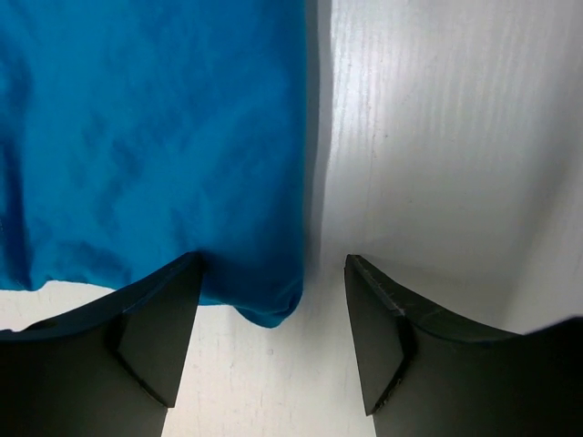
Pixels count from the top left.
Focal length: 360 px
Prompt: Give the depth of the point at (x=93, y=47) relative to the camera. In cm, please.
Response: 13.1

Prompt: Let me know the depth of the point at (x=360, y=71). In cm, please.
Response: 12.7

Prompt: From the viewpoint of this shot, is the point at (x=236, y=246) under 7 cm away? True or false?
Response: false

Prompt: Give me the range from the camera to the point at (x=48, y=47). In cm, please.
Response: 13.9

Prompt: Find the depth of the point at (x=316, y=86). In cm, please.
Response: 13.4

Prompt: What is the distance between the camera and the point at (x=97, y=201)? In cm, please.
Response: 15.1

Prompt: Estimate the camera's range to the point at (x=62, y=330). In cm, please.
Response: 7.1

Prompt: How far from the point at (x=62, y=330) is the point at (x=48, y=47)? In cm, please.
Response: 12.3

